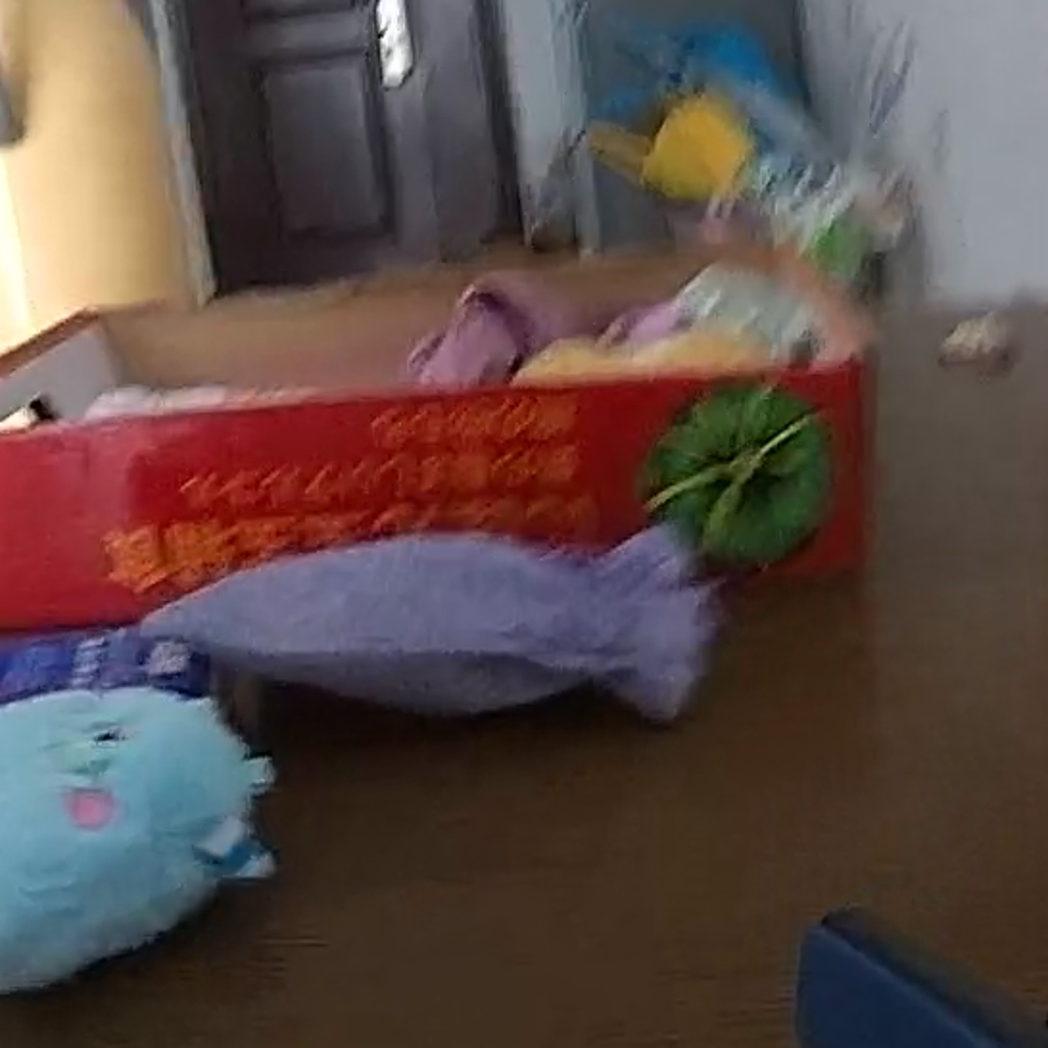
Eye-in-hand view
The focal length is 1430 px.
**Which of the blue toy or the pouch survives longer if the picture is cropped downward from its top?**
the blue toy

**If the blue toy is tapped gently on its left side as the camera sees it, so it shifts a bit, are the pouch and the blue toy further apart or closer together afterwards?**
closer together

**Which direction, left or right, would you tug the blue toy to get it nearer the middle of the image?**
right

